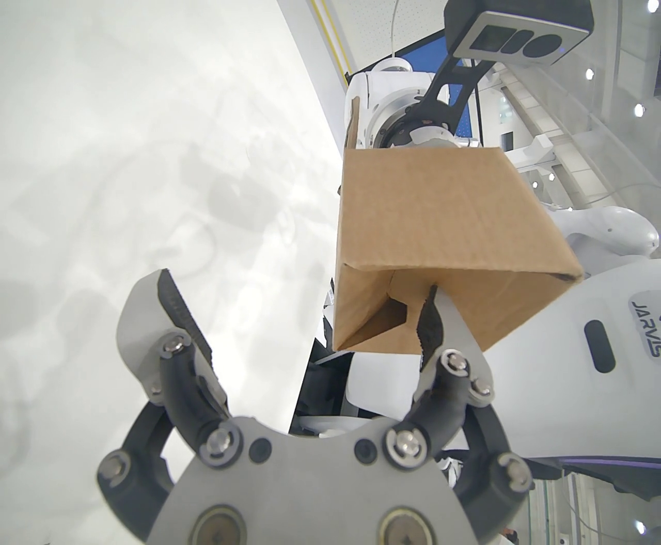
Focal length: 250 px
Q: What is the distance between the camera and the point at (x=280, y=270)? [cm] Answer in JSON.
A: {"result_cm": 39.3}
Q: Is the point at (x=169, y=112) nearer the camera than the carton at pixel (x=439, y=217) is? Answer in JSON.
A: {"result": false}
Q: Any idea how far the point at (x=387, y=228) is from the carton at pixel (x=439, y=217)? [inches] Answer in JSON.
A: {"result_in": 0.8}
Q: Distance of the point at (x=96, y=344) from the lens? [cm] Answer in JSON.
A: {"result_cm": 18.2}
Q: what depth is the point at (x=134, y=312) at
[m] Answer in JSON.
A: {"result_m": 0.078}
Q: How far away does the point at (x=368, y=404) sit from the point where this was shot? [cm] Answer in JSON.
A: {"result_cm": 53.3}
